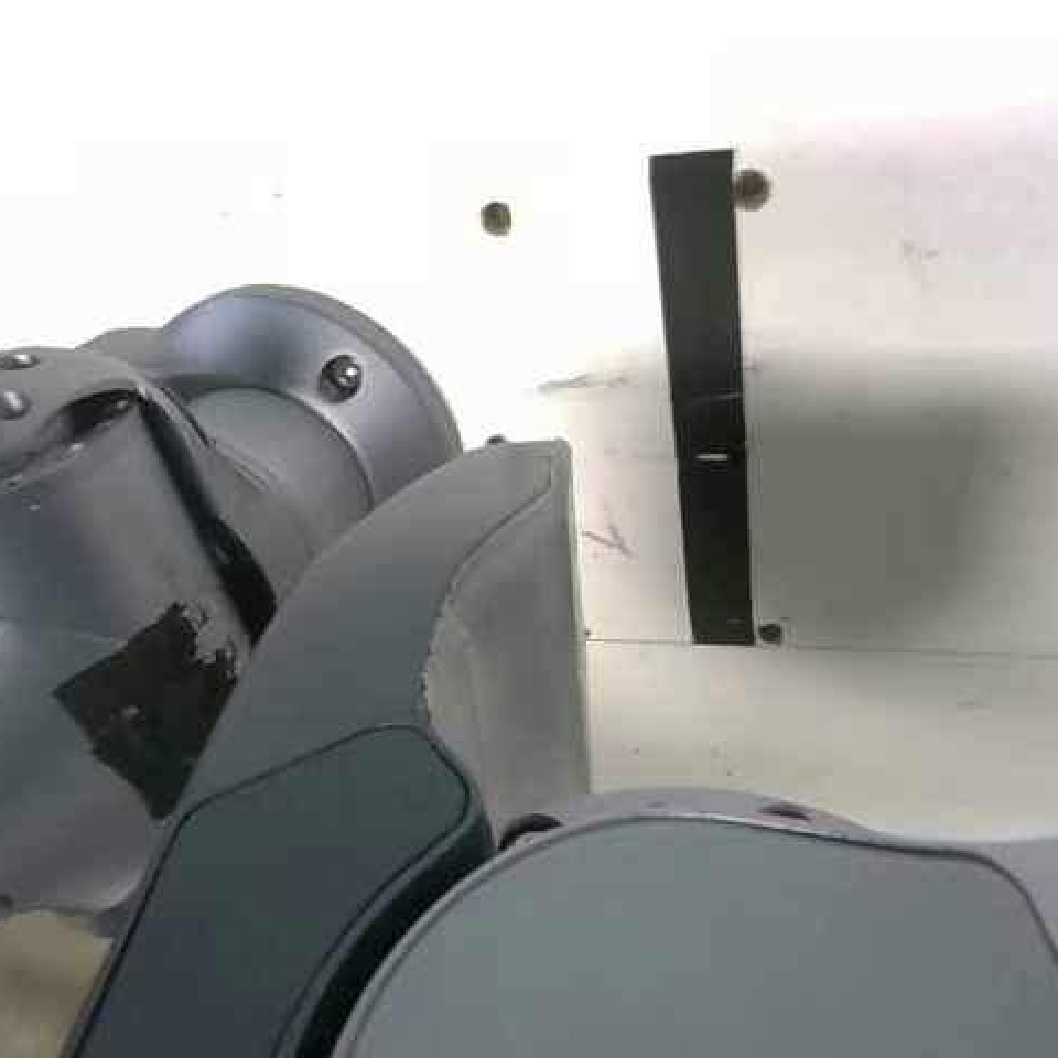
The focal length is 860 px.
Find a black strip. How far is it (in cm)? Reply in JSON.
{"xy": [693, 197], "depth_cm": 20.8}
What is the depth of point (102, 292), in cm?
25.8
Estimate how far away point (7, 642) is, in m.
0.153
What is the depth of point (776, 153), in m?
0.199
